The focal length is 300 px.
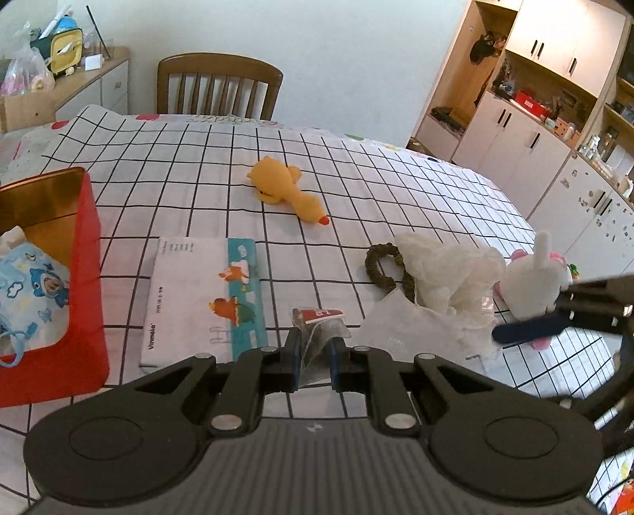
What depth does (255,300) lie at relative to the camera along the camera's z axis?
21.1 centimetres

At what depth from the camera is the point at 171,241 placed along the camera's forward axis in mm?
228

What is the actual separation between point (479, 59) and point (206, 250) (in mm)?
3387

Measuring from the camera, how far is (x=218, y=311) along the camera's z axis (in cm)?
19.4

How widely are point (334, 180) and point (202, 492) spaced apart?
0.399 metres

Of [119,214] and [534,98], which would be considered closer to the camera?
[119,214]

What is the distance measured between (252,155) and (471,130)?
8.487 feet

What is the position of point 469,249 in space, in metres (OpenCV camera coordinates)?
(0.162, -0.015, 0.280)

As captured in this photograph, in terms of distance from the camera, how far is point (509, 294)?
0.982ft

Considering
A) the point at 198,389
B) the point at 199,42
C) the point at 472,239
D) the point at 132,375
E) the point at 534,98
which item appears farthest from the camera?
the point at 534,98

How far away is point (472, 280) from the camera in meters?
0.277

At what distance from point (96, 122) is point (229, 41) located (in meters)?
0.760

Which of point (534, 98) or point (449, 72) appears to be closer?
point (534, 98)

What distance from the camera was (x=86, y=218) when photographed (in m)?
0.181

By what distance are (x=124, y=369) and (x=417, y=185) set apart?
482 mm

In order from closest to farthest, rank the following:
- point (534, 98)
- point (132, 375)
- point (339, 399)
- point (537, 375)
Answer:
point (132, 375), point (339, 399), point (537, 375), point (534, 98)

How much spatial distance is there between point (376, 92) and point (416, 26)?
0.377m

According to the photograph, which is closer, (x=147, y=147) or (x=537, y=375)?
(x=537, y=375)

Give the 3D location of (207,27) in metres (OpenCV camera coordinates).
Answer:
(-0.382, -0.842, 0.754)

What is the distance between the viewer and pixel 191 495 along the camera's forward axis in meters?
0.037

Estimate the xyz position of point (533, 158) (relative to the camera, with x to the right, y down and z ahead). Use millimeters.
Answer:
(1650, -792, 1669)

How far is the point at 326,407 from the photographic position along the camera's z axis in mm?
189

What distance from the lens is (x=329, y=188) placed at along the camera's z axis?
0.383m
